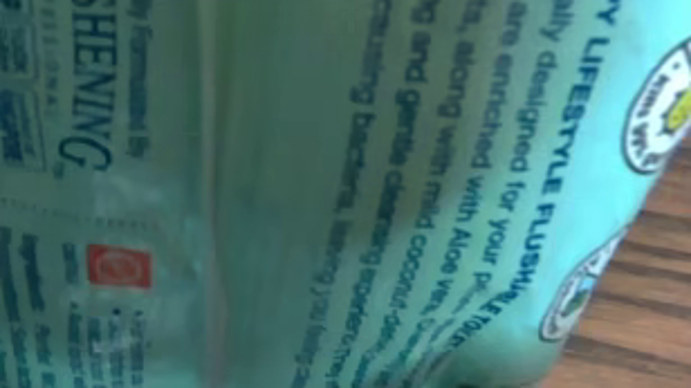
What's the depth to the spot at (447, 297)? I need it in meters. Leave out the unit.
0.079
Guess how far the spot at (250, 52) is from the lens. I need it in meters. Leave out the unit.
0.062
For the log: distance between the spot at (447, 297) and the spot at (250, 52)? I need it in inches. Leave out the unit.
1.3
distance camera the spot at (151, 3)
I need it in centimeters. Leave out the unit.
5.9
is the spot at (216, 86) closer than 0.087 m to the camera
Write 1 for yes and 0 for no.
1
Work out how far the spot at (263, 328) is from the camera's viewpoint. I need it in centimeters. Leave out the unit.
7.8
